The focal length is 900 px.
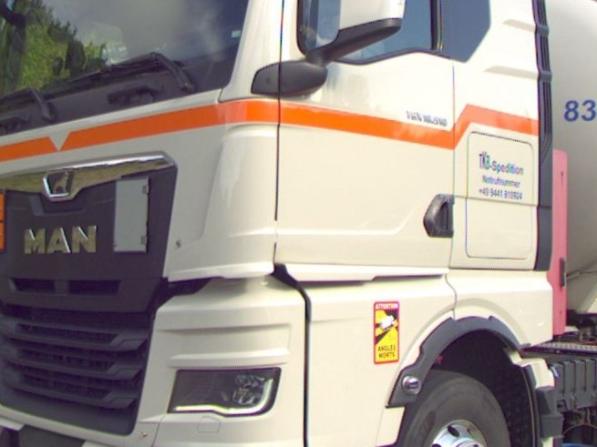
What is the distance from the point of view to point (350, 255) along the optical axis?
3.74 meters

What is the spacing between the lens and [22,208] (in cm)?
451

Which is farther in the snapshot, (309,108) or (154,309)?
(154,309)

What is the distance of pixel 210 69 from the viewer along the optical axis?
11.8 ft

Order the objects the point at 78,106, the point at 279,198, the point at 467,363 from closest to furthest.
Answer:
the point at 279,198 < the point at 78,106 < the point at 467,363

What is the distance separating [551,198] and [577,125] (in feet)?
4.39

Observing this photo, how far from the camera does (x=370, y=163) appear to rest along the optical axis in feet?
12.4

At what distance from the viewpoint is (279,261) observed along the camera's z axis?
3.42 meters

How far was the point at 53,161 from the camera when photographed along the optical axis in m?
4.23

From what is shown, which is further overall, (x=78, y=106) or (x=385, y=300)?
(x=78, y=106)

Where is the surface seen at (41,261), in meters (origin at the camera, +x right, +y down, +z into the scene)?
(-1.26, 0.18, 4.32)

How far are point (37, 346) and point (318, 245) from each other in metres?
1.63

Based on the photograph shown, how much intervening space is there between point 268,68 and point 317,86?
0.74 ft

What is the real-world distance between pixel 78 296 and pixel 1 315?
0.80m

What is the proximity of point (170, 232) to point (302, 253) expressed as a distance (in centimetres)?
55

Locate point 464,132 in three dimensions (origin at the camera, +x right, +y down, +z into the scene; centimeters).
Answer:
(74, -40, 430)

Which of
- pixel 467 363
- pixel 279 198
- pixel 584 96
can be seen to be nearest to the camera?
pixel 279 198

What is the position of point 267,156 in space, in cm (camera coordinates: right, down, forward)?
(-12, -24, 342)

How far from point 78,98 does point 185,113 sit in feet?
2.35

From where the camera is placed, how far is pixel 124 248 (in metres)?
3.80

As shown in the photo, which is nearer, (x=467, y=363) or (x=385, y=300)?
(x=385, y=300)

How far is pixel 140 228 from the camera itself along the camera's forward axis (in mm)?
3717

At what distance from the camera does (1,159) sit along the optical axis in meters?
4.62
